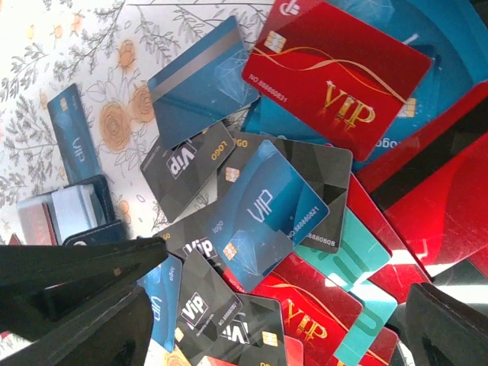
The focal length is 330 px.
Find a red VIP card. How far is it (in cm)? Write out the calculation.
Location: (344, 85)
Edges: (303, 120), (359, 21)
Size in pixels = √((359 − 303)² + (120 − 21)²) = 114 px
Physical size ≈ 5.3 cm
Depth = focal length × physical size ÷ size in pixels = 330 × 5.3 ÷ 114 = 15.3 cm
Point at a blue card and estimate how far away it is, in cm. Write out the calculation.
Location: (270, 211)
Edges: (230, 187), (291, 250)
Size in pixels = √((291 − 230)² + (250 − 187)²) = 88 px
Physical size ≈ 5.4 cm
Depth = focal length × physical size ÷ size in pixels = 330 × 5.4 ÷ 88 = 20.3 cm
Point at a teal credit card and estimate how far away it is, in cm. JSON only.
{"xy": [348, 266], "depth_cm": 16.9}
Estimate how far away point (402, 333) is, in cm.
16.6
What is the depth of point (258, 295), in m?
0.207
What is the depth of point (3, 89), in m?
0.343
